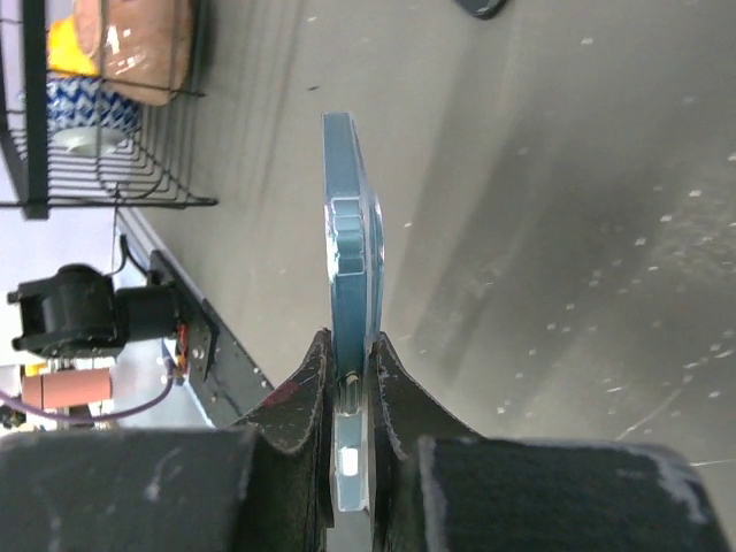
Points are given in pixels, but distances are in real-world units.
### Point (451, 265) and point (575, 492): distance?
0.210 meters

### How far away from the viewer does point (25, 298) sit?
0.419 meters

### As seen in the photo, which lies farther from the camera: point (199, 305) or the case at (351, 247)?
point (199, 305)

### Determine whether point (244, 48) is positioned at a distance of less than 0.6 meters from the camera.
yes

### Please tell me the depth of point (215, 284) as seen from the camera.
0.467 meters

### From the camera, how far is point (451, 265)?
0.238 meters

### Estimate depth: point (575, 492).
0.032 meters

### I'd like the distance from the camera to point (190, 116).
0.477 meters

